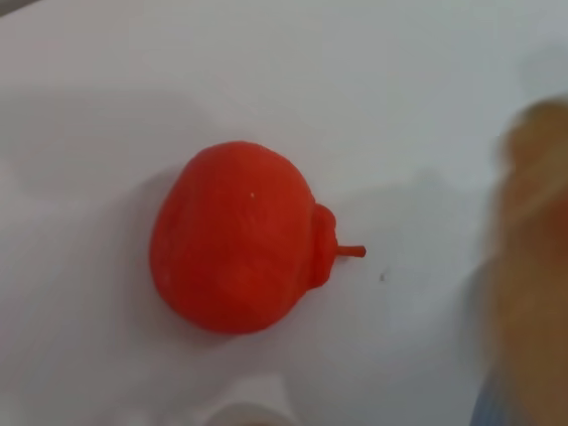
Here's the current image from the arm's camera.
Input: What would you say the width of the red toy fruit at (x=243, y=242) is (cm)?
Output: roughly 7.9 cm
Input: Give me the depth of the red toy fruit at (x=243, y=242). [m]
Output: roughly 0.242 m
